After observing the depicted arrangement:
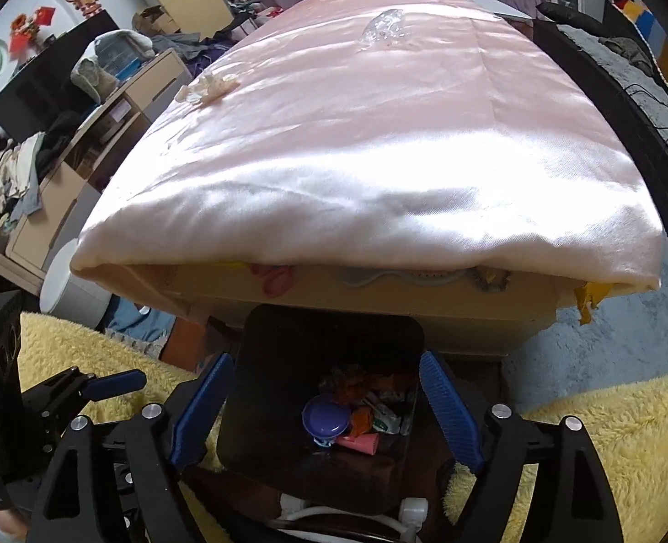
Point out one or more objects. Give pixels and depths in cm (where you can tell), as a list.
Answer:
- purple lid (326,418): 39.8 cm
- dark square bin (278,346): 34.8 cm
- crumpled white paper (208,88): 24.3 cm
- clear plastic wrapper (383,29)
- pink cloth (371,140): 14.0 cm

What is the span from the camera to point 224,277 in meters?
0.34

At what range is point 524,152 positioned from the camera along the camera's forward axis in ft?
0.35

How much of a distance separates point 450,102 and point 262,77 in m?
0.22

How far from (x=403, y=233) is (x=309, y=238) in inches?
1.81

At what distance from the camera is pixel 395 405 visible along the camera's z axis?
392 millimetres

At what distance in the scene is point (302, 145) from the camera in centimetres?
15.6

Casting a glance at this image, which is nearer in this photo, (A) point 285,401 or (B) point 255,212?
(B) point 255,212

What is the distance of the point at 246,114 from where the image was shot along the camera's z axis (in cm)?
21.1

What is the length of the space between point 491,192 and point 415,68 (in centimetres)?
14.6

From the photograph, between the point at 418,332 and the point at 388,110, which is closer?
the point at 388,110

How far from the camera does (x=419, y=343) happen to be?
244mm

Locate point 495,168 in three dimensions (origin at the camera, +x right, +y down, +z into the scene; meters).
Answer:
(0.075, -0.048, 0.109)

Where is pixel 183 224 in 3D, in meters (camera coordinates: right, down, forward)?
(-0.100, -0.032, 0.167)

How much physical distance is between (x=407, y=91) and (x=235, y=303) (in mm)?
302

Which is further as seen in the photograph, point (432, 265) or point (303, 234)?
point (303, 234)

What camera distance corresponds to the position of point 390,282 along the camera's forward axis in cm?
27.1

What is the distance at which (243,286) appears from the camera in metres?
0.33
